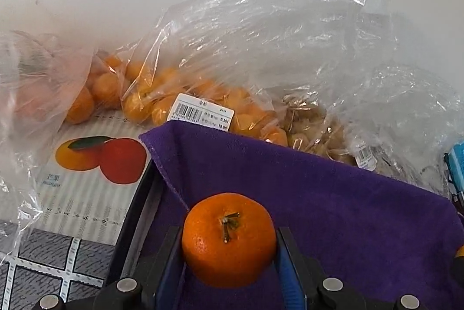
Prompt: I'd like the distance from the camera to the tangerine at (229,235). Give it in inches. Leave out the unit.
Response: 3.9

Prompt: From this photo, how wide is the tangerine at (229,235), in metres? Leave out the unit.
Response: 0.038

